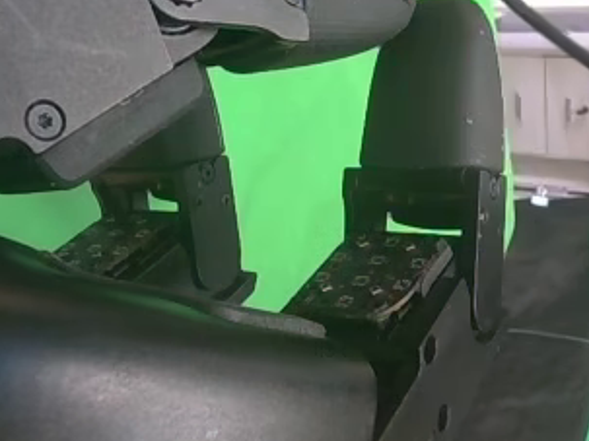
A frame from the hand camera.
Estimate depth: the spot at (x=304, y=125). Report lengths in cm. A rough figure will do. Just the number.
46
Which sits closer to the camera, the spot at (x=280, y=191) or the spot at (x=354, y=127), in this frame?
spot at (x=280, y=191)
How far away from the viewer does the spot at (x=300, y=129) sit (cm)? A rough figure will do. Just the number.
45
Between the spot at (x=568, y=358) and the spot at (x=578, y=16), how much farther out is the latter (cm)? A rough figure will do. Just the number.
105
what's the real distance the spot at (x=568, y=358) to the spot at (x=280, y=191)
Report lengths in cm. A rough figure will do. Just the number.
85
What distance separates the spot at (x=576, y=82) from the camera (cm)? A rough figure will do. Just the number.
230
